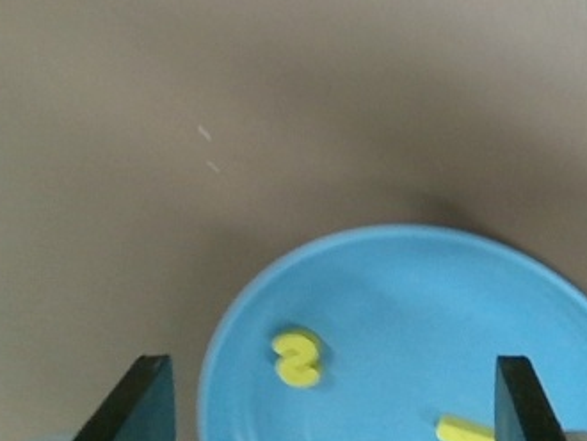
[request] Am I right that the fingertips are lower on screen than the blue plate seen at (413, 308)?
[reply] Yes.
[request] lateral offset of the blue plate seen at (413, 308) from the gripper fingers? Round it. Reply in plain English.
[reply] Lining my fingers up with the blue plate seen at (413, 308) takes a sideways move of 1 inch to the right.
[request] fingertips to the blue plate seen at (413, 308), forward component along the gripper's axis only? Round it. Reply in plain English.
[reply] In the gripper's forward direction, the gap from the tips to the blue plate seen at (413, 308) measures 5 inches.
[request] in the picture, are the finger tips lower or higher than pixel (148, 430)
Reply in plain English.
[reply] In the picture, the finger tips appear higher than pixel (148, 430).
